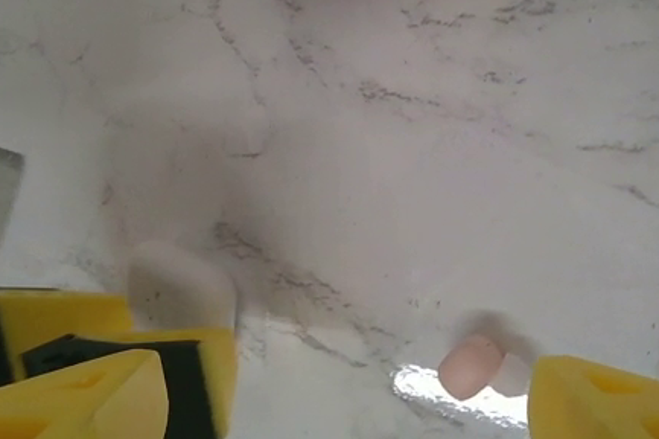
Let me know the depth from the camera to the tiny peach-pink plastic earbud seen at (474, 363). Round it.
0.18 m
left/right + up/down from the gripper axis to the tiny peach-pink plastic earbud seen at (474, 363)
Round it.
0.04 m right and 0.06 m down
